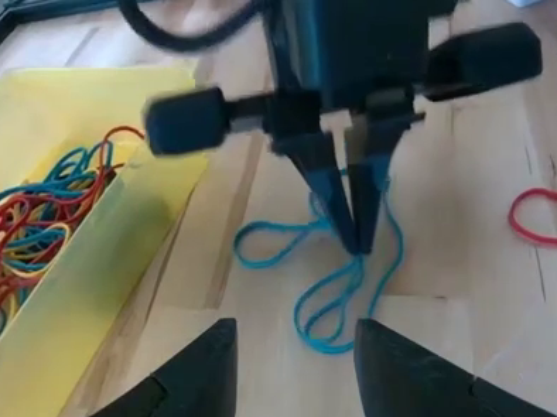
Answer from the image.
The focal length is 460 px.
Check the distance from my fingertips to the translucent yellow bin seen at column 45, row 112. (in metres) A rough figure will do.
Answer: 0.37 metres
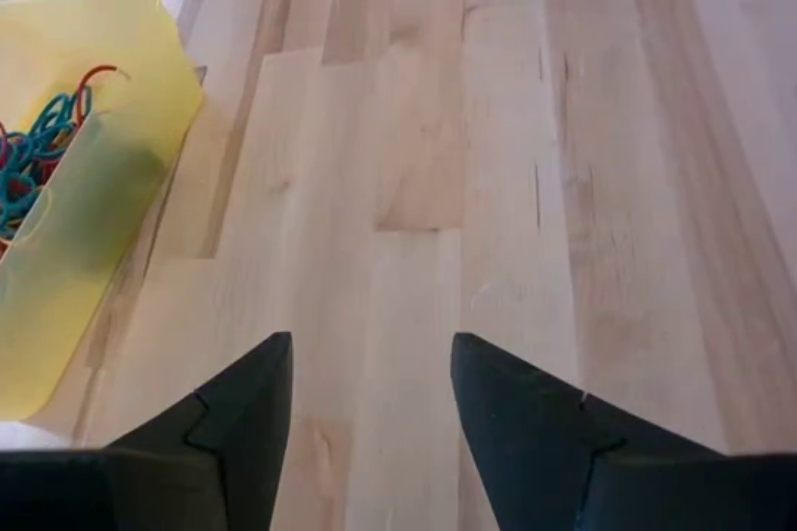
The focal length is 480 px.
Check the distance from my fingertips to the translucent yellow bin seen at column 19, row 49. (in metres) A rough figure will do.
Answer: 0.40 metres
